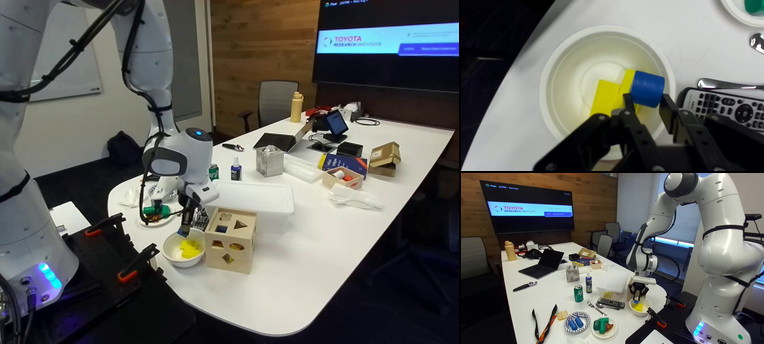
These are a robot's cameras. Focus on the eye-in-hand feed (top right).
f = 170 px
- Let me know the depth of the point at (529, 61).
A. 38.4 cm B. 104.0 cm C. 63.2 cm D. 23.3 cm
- D.
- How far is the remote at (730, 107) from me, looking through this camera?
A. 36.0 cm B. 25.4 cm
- B.
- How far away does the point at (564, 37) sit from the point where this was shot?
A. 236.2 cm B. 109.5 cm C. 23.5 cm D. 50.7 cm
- C.
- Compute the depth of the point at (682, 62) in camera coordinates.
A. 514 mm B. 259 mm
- B.
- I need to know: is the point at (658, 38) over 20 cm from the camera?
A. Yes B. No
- A.
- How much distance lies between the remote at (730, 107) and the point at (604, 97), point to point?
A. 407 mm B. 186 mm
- B.
